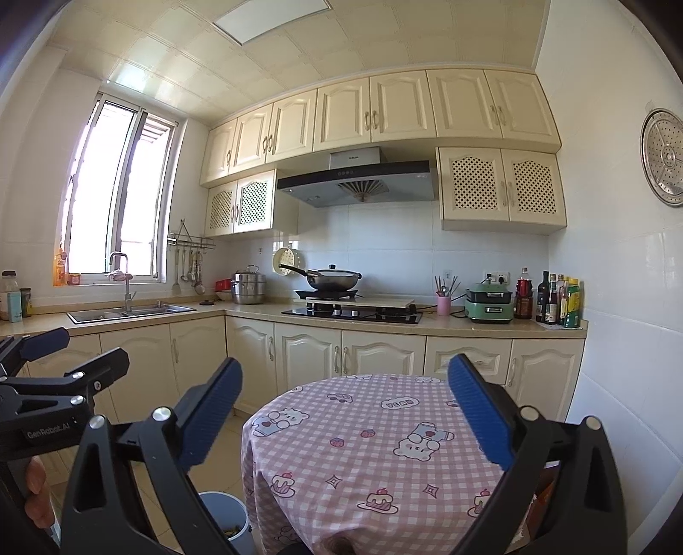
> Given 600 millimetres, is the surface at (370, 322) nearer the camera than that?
no
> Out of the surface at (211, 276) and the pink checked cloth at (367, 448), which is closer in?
Closer: the pink checked cloth at (367, 448)
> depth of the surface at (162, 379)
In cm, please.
Looks like 110.6 centimetres.
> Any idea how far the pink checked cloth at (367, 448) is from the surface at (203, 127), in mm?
I'd say 2608 millimetres.
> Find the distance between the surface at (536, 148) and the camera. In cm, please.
It's roughly 105.6 centimetres from the lens.
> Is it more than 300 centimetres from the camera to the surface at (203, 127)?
no
